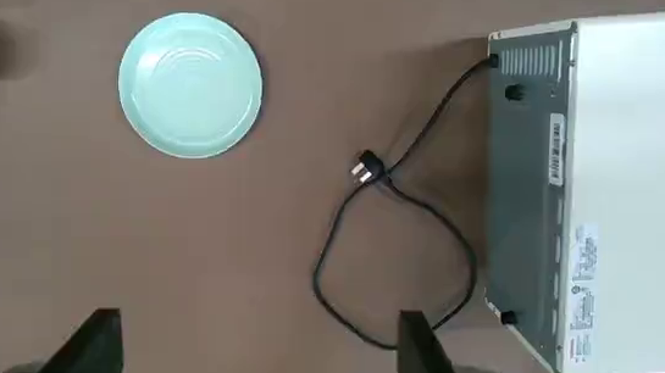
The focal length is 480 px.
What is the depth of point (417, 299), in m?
0.68
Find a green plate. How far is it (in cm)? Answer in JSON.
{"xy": [190, 85], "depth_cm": 62.0}
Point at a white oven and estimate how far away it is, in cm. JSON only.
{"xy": [626, 194], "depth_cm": 43.9}
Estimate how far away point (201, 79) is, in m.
0.62
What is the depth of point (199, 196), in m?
0.66
